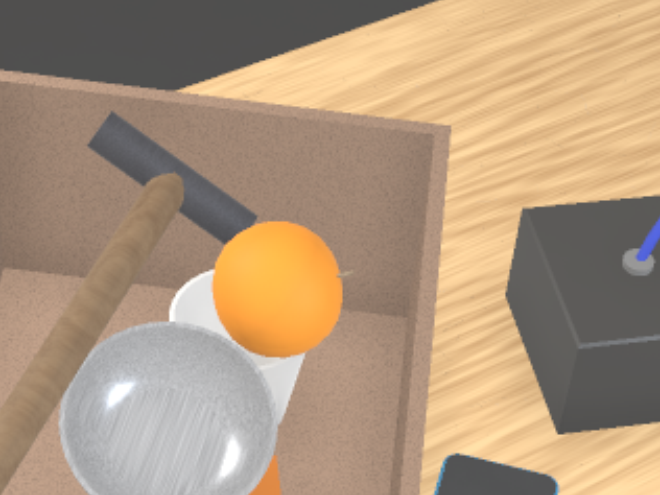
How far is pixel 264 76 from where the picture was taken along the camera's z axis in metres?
1.579

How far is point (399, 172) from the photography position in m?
1.310

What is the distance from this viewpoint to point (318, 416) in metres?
1.331

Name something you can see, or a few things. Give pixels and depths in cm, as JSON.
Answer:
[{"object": "bowl", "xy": [168, 425], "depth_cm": 123.3}]

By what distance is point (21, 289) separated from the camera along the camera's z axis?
1.394 m

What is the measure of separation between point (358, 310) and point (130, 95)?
0.229 metres

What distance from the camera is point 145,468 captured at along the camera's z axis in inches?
48.03

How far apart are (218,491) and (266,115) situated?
0.795 ft

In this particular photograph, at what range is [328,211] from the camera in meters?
1.340

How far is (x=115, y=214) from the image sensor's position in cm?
136.1

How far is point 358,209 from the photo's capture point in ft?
4.385

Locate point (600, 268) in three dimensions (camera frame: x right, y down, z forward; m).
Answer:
(0.177, 0.014, 1.329)

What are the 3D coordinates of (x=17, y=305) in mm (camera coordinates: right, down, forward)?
(-211, 40, 1382)
